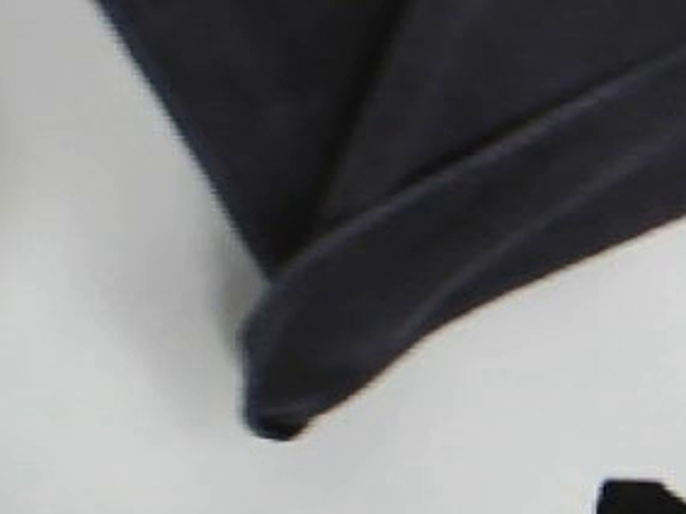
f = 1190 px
1. What depth does the camera see the surface at [122, 144] at?
A: 54.5 cm
B: 36.1 cm
B: 36.1 cm
2. What's the z-distance of the surface at [103, 112] from the camera?
A: 25.6 cm
B: 36.0 cm
C: 18.1 cm
D: 12.9 cm
B: 36.0 cm
3. What distance separates the surface at [204, 136] from the camera?
A: 36.3 cm
B: 51.8 cm
A: 36.3 cm
4. Range to the surface at [35, 335]?
A: 36.3 cm
B: 73.5 cm
A: 36.3 cm
5. Compute the depth of the surface at [621, 406] in camera coordinates.
A: 38.3 cm
B: 67.1 cm
C: 117.6 cm
D: 21.9 cm
A: 38.3 cm
6. Is the surface at [180, 195] at less than 83 cm from the camera?
A: No
B: Yes
B: Yes
7. How much is the distance from the surface at [122, 144] to the surface at [103, 112], in centimetres?
1.1 cm
8. what depth is the surface at [638, 175] at
A: 18.1 cm
B: 75.8 cm
C: 8.9 cm
D: 37.1 cm
D: 37.1 cm
